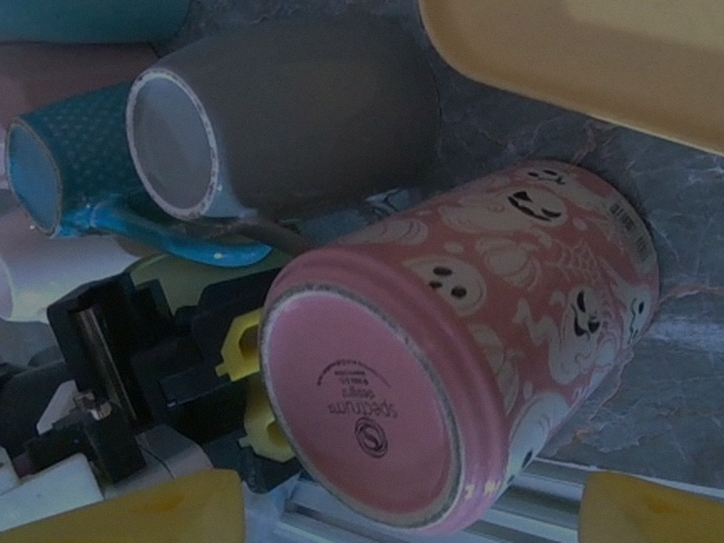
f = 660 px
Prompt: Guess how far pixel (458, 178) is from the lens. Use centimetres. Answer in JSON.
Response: {"value_cm": 27.3}

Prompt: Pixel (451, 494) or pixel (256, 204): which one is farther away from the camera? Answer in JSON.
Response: {"value": "pixel (256, 204)"}

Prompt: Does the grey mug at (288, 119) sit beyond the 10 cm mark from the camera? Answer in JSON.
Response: {"value": true}

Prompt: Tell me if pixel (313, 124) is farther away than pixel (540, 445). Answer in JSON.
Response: {"value": true}

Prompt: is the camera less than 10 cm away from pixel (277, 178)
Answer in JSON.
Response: {"value": false}

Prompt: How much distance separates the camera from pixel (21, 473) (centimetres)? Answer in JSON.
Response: {"value_cm": 21.4}

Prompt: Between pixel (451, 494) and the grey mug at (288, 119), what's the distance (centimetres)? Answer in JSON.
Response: {"value_cm": 13.3}

